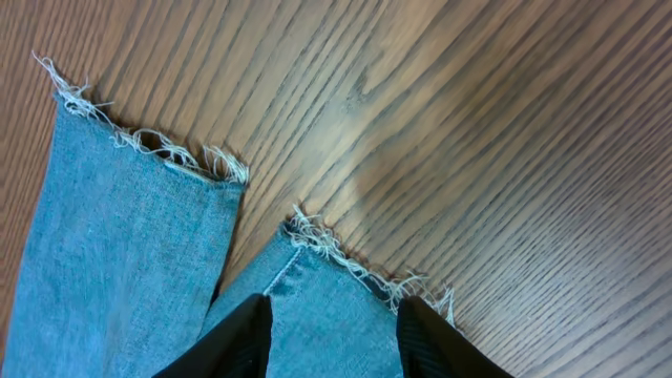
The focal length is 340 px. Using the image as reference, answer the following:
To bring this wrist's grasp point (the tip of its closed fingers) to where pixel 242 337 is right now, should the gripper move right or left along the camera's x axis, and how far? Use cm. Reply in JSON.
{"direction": "left", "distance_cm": 1.8}

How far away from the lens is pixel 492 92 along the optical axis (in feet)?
0.491

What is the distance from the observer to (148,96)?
18.3cm

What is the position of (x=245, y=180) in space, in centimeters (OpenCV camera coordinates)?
(-4.7, -0.4, 18.4)

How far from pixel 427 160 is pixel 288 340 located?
135mm

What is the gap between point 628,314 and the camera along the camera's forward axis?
0.164m

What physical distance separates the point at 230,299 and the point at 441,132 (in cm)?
15.2

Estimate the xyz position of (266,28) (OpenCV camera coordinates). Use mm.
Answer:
(-32, -75, 161)

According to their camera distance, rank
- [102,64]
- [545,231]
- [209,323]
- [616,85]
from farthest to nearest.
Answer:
1. [209,323]
2. [102,64]
3. [545,231]
4. [616,85]

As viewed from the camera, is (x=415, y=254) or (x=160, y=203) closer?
(x=415, y=254)

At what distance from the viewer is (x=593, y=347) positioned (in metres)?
0.171

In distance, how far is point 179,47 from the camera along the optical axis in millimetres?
172

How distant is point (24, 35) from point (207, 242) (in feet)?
0.501

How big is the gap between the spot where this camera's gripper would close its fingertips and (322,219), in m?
0.089

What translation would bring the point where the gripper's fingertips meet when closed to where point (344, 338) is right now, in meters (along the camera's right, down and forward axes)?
(0.007, 0.053, 0.103)

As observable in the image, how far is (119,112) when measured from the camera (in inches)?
7.43

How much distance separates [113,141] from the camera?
0.192 m

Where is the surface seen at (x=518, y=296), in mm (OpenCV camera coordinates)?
(94, 56, 172)

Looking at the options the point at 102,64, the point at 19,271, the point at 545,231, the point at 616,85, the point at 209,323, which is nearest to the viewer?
the point at 616,85

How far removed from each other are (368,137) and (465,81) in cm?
5.0

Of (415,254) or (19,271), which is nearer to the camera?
(415,254)

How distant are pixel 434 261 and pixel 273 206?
0.090m

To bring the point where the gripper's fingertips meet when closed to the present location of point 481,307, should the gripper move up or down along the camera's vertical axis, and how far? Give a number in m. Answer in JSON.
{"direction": "down", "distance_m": 0.028}

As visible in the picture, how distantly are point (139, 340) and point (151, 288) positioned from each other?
0.044m

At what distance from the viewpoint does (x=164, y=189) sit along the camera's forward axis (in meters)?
0.195

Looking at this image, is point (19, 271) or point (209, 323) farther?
point (19, 271)

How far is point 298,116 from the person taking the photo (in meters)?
0.169
